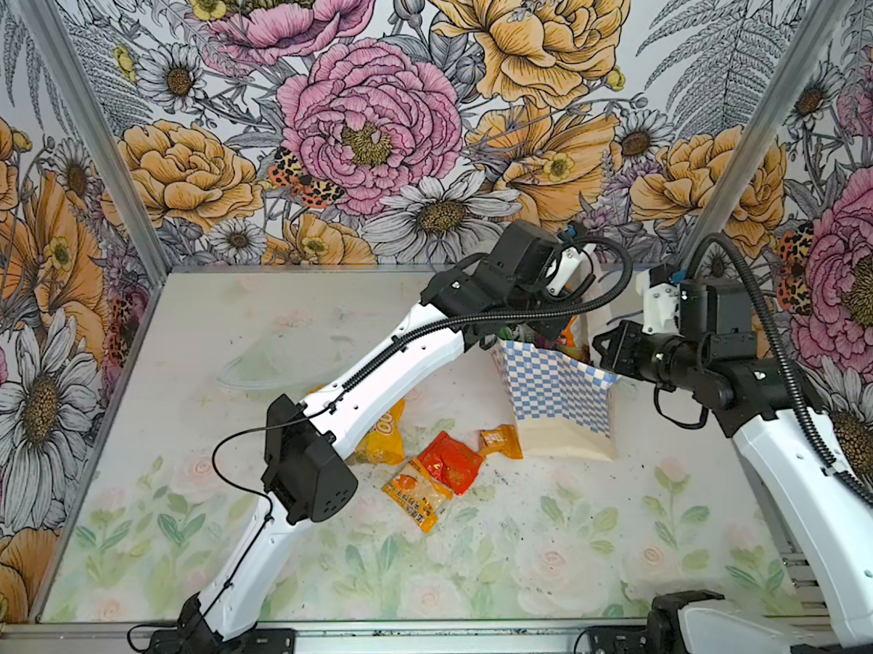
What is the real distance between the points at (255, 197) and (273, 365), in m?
0.346
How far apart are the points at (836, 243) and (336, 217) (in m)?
0.875
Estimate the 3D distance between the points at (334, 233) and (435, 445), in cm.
51.4
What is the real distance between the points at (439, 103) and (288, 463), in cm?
69.0
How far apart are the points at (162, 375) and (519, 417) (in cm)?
66.5
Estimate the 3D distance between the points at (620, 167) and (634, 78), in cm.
18.0
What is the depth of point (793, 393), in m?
0.469
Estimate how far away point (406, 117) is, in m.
0.996
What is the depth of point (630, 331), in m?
0.666
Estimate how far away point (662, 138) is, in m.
1.036
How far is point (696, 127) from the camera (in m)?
1.024
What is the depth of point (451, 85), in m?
0.952
